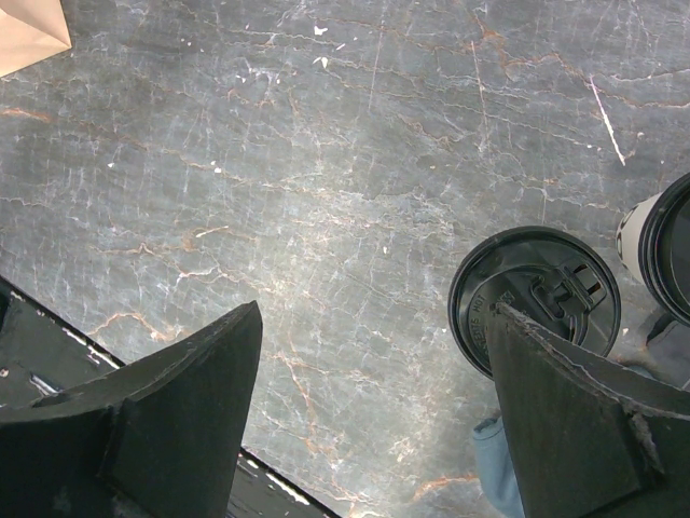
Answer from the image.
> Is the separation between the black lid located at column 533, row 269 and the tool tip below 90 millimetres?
No
